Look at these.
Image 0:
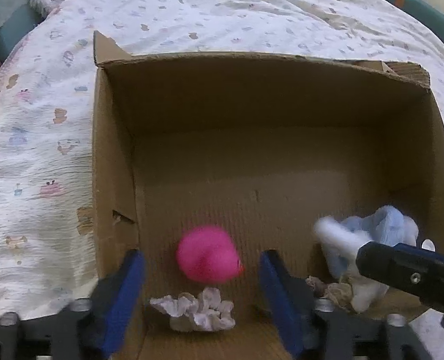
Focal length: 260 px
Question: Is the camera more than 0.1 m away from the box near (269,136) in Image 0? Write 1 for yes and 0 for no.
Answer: 1

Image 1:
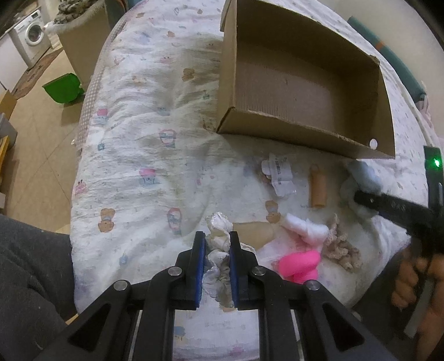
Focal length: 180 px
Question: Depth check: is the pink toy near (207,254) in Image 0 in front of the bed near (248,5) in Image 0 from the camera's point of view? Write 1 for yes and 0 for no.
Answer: 1

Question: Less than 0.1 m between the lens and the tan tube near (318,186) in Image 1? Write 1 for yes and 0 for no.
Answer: 0

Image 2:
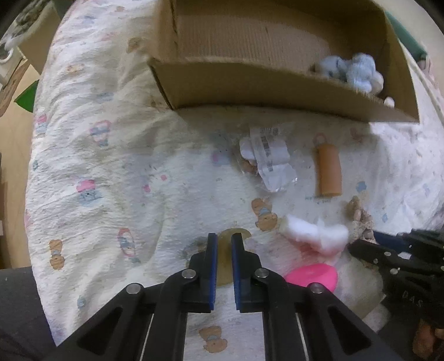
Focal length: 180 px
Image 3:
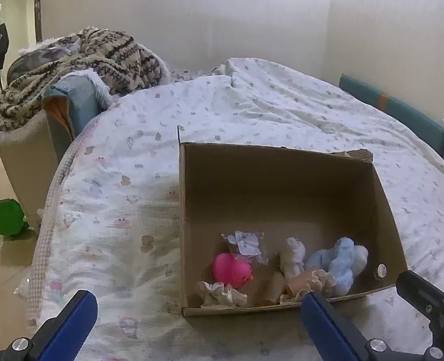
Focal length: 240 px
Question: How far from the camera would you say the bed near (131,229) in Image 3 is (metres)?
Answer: 0.337

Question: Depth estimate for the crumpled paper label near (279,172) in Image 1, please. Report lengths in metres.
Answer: 0.211

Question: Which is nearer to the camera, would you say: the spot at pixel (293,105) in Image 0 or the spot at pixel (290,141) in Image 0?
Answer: spot at pixel (293,105) in Image 0

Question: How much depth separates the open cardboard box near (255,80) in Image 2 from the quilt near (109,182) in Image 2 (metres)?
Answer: 0.033

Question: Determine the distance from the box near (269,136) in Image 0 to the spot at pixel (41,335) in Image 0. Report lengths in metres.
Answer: 0.232

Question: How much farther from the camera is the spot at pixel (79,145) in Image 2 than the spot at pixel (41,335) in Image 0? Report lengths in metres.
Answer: 0.060

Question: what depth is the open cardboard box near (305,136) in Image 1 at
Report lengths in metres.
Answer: 0.189

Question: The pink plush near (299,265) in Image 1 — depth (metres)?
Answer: 0.150

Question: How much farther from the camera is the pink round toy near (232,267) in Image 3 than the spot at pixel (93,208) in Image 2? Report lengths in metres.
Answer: 0.149

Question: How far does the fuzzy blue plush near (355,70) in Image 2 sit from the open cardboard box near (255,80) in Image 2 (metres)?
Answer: 0.134

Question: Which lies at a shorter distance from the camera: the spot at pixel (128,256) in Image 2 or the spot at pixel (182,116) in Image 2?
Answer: spot at pixel (128,256) in Image 2

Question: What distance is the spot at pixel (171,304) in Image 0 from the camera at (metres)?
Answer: 0.162

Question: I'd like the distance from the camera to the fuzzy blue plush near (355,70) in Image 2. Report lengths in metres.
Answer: 0.120

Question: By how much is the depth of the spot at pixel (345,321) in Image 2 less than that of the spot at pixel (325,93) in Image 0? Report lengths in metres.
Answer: 0.148

